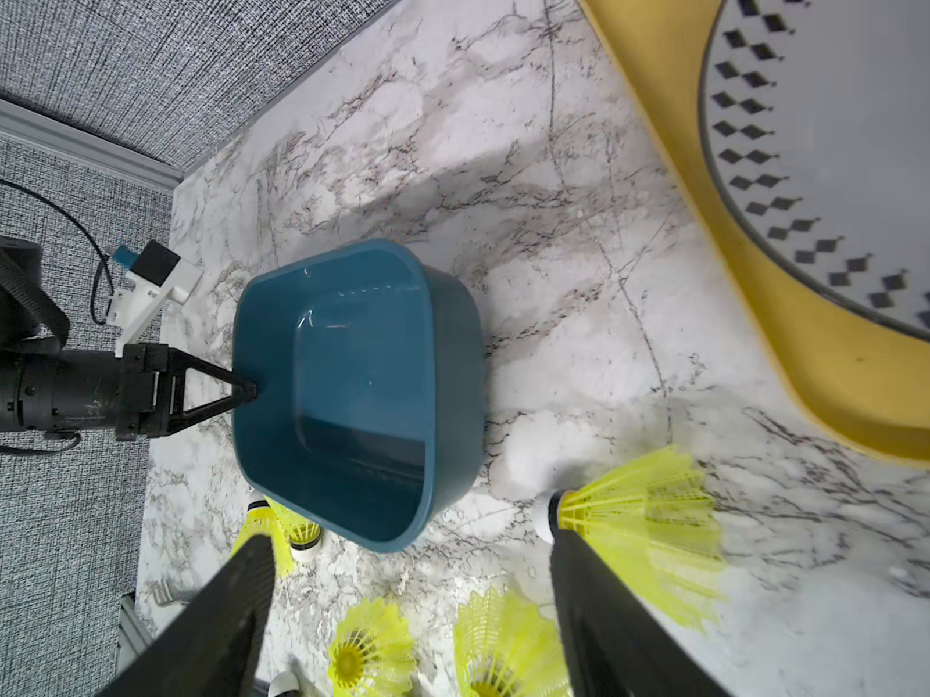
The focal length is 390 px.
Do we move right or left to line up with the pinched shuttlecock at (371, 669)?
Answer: Easy: left.
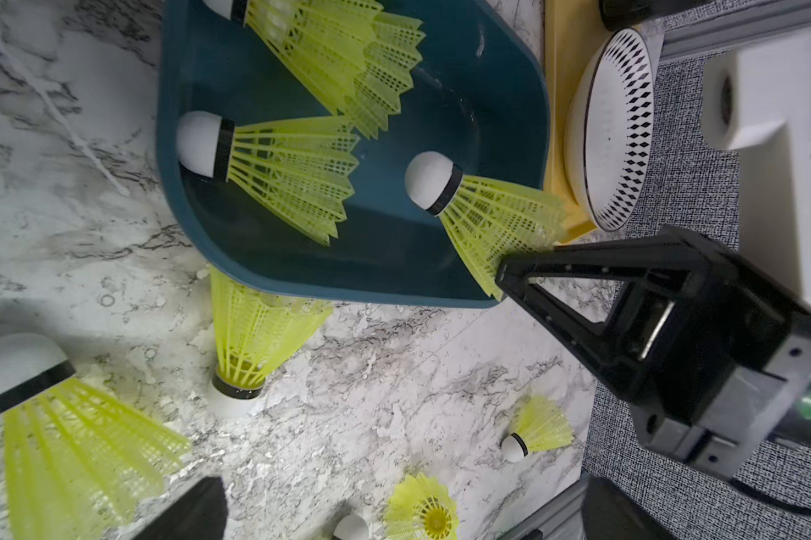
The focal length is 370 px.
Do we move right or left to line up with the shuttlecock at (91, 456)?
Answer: Easy: left.
